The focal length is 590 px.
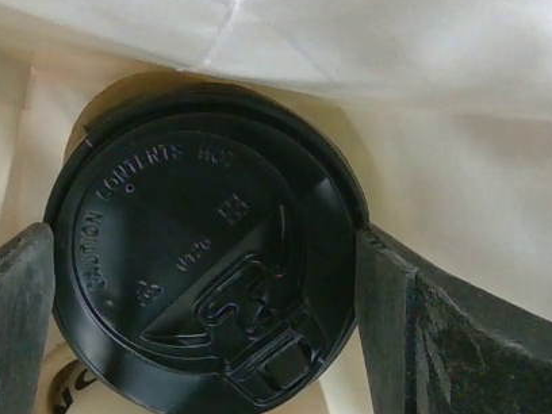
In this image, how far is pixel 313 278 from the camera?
152 mm

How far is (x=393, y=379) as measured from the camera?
0.391 feet

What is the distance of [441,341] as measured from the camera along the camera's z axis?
0.095 metres

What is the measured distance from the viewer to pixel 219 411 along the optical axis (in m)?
0.159

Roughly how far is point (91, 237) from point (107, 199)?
0.011m

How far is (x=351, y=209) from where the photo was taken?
149mm

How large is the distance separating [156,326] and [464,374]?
0.288 feet

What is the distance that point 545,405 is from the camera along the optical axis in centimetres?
6.7

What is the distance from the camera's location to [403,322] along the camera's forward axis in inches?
4.41

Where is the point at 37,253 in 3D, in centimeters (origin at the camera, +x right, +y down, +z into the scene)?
(-5.1, 1.0, 12.2)

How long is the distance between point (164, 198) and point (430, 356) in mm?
73

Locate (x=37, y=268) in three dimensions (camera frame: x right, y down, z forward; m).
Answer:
(-0.051, 0.013, 0.122)

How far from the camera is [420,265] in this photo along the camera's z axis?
0.116 m

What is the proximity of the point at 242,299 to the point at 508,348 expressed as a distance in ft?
0.282

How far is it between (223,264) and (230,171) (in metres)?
0.025

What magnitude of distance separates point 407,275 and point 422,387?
20mm

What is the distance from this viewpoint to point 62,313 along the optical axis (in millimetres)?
146

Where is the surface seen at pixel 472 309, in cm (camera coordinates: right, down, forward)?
(3.0, 1.6, 9.5)
